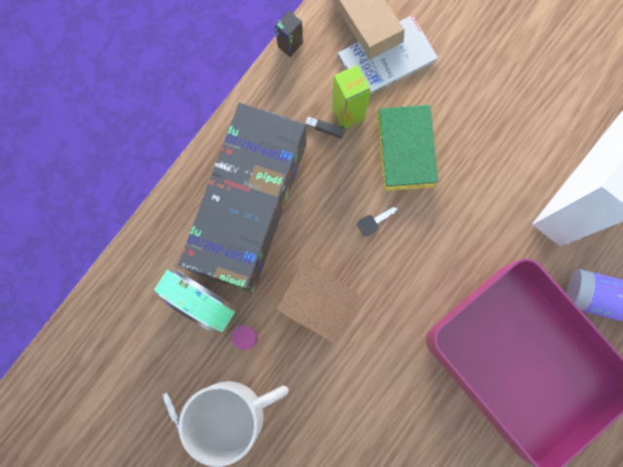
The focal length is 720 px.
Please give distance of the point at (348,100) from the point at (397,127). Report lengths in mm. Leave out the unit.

94

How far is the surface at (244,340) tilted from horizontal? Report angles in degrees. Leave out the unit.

0

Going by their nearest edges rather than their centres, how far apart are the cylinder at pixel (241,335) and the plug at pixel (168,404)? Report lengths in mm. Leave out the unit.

93

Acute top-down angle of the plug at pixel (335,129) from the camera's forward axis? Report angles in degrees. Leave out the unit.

67

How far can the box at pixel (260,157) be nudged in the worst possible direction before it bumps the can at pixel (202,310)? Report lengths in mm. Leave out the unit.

6

